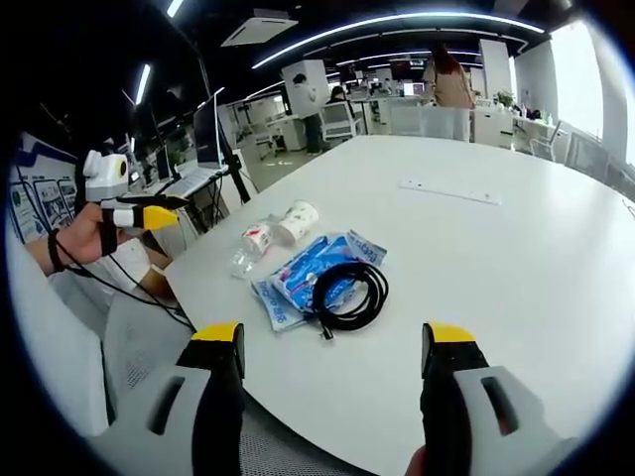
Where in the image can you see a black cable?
[346, 290]

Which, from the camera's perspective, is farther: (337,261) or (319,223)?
(319,223)

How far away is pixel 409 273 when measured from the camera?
31.8 cm

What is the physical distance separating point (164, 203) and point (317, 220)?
0.339 meters

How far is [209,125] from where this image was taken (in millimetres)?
549

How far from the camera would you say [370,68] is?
4.334m

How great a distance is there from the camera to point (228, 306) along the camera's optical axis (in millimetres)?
336

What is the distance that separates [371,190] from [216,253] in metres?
0.446

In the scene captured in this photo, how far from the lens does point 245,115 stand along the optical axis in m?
4.729

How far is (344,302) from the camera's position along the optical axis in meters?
0.297

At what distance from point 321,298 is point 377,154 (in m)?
0.706

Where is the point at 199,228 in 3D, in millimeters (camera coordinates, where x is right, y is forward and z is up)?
(-1089, 1565, 31)

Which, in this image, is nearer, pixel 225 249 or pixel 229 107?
pixel 225 249

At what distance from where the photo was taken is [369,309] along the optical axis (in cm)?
26.5

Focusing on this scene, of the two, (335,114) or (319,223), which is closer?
(319,223)

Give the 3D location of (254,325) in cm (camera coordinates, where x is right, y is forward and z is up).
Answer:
(-11.5, 29.6, -14.9)

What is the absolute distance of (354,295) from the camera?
30.5cm

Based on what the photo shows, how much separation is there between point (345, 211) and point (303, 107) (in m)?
3.481
